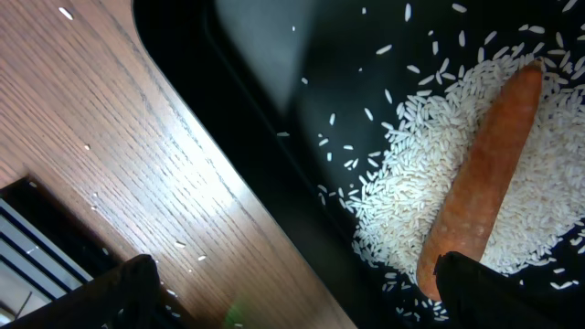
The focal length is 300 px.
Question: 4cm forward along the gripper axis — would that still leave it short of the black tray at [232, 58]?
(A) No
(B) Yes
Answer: B

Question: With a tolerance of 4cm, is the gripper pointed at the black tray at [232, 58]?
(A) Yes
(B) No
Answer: B

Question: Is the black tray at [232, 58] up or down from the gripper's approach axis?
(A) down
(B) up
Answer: B

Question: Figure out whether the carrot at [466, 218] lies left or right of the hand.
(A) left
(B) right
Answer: B

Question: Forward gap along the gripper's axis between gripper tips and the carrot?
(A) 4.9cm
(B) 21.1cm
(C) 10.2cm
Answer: A

